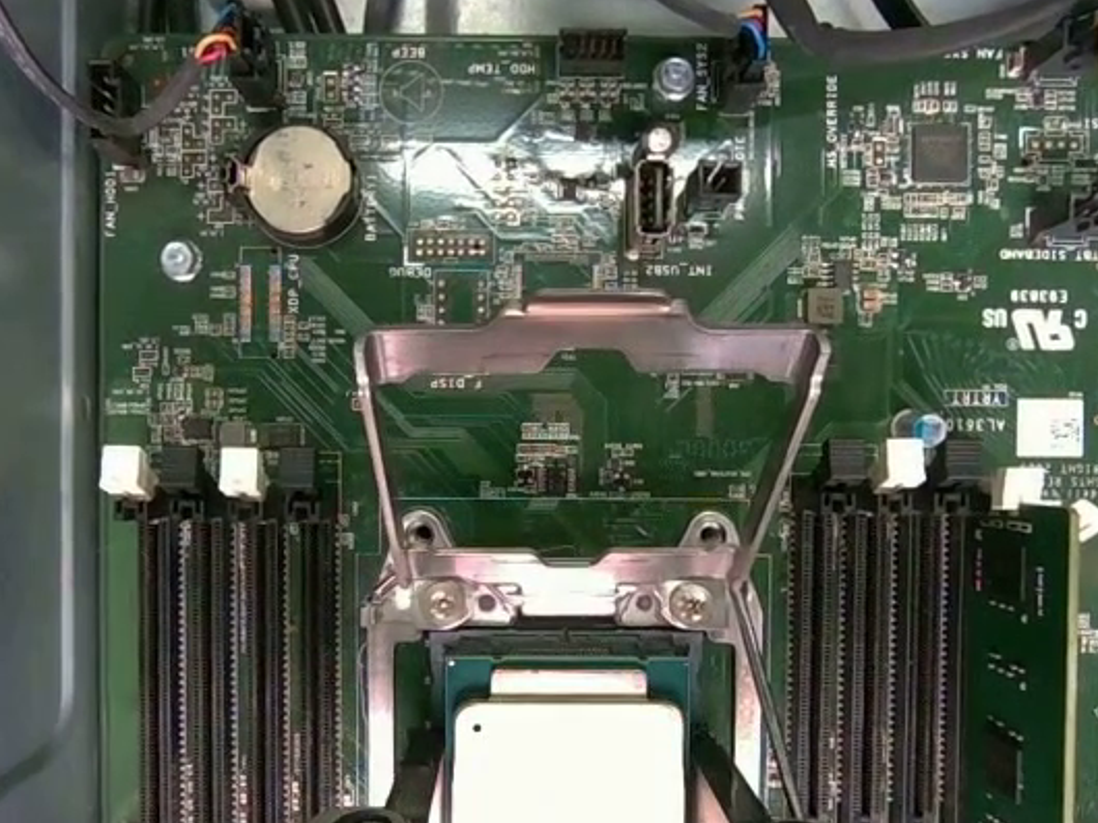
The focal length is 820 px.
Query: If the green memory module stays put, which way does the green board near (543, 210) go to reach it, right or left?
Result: right
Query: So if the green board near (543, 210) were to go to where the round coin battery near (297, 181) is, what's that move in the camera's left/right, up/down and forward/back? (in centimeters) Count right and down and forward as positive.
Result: -5, 0, -1
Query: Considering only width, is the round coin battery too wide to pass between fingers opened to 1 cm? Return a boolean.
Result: True
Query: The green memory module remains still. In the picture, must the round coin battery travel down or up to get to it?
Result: down
